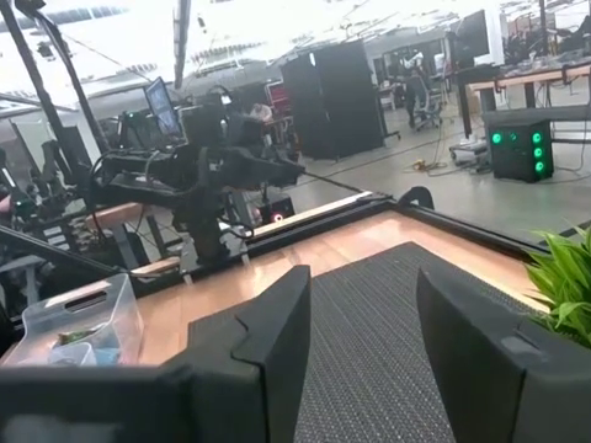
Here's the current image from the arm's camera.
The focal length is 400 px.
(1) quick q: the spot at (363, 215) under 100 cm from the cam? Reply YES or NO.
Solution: YES.
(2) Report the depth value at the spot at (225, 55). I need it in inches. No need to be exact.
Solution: 187 in.
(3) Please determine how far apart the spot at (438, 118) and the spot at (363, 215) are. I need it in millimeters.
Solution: 4754 mm.
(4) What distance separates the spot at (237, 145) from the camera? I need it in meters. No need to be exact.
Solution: 0.63 m.
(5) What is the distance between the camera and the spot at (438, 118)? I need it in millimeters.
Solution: 5039 mm.
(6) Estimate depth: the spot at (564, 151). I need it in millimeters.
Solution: 3495 mm.
